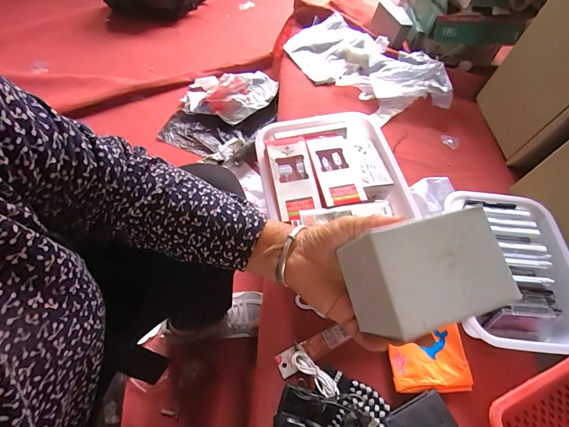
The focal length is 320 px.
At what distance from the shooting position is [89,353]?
27.0cm

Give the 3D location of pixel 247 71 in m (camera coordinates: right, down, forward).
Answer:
(-0.117, -0.464, 1.050)

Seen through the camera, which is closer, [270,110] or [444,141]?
[444,141]

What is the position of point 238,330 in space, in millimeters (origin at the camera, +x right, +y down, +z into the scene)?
(-93, 242, 668)

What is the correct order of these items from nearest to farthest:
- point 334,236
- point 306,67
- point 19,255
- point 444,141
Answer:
1. point 19,255
2. point 334,236
3. point 444,141
4. point 306,67

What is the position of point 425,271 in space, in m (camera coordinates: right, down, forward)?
(0.094, 0.038, 0.204)

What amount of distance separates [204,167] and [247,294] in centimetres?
39.0

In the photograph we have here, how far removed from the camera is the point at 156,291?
0.570m

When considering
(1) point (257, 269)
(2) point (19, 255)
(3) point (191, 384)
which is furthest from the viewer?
(3) point (191, 384)

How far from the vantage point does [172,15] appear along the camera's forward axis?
1268 mm

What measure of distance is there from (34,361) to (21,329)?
0.025 metres

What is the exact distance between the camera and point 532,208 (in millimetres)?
594

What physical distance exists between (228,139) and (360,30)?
52.8 cm

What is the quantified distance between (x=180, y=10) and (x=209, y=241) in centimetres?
133.1

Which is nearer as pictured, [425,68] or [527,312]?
[527,312]

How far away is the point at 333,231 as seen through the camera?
0.923 ft

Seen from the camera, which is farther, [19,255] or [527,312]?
[527,312]

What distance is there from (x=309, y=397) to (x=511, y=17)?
43.87 inches

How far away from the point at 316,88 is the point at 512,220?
1.944 feet

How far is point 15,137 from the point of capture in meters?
0.214

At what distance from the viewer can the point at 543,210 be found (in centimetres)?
59.4

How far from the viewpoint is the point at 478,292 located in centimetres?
20.1

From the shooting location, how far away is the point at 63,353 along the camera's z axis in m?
0.241
